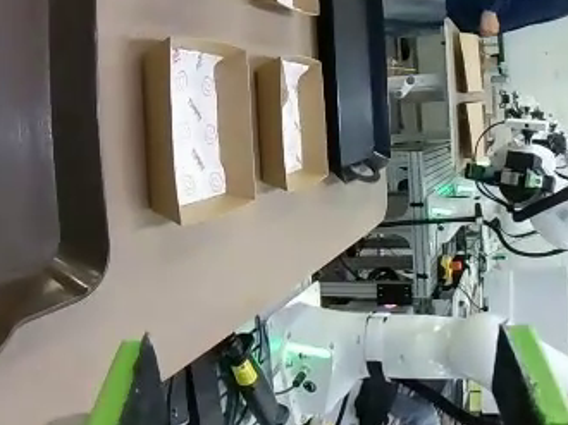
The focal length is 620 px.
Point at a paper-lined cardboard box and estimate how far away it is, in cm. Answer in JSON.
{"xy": [171, 90], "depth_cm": 45.7}
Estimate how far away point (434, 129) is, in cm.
288.8
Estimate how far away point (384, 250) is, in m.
2.682
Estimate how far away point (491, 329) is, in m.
0.947
